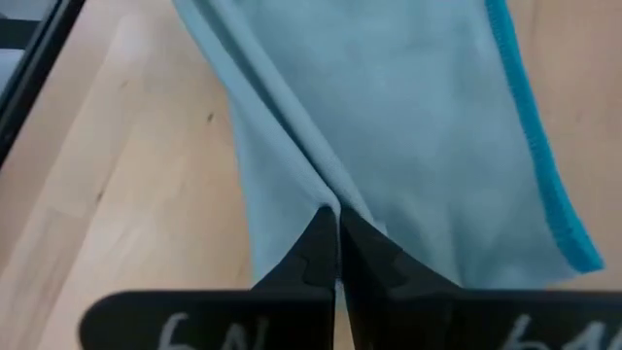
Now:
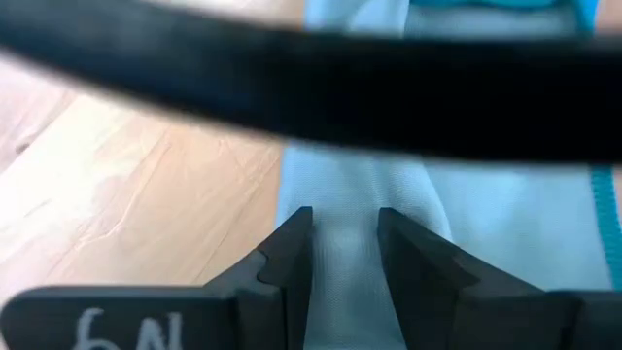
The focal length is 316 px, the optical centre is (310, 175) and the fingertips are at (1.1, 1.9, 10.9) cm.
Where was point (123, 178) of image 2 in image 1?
[174, 200]
